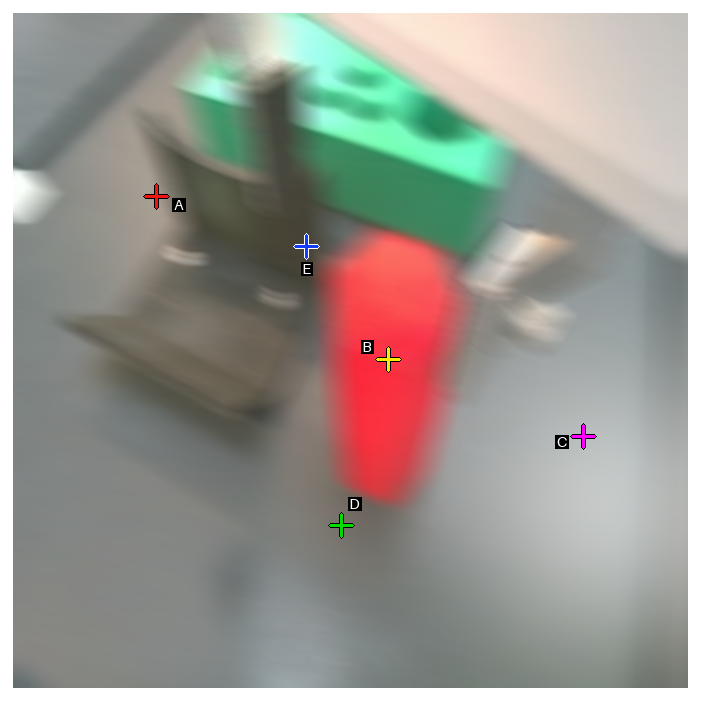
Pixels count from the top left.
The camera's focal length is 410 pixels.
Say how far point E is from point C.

185 mm

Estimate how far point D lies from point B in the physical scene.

103 mm

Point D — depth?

216 mm

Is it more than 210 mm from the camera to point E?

Yes

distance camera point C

233 mm

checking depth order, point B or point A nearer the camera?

Point B

